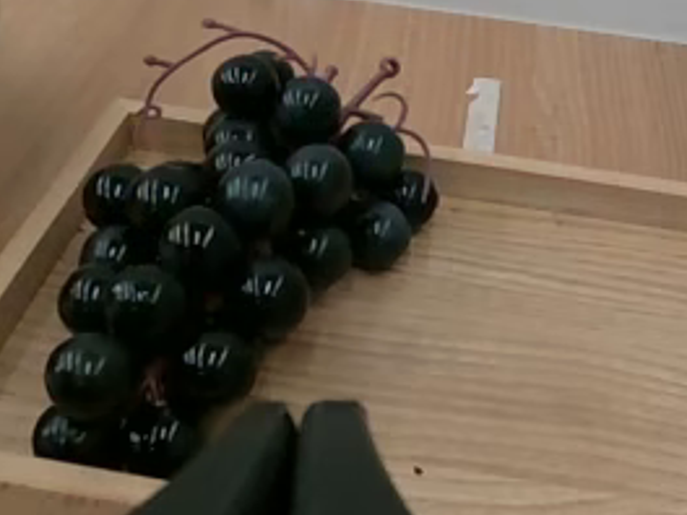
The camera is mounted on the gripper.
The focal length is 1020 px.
Distance, the spot at pixel (196, 66) to the wooden tray at (670, 401)? Roughly is fine. -> Approximately 24 cm.
If I'm looking through this camera, how far away is the wooden tray at (670, 401)? Roughly is fine. -> Approximately 28 cm.
distance camera the spot at pixel (196, 66)
Roughly is fine. -> Approximately 43 cm.
Which is the more faraway one, the spot at pixel (412, 261) or the spot at pixel (381, 74)? -> The spot at pixel (381, 74).
How far away from the viewer does the spot at pixel (386, 131) sit? Roughly is fine. -> Approximately 32 cm.
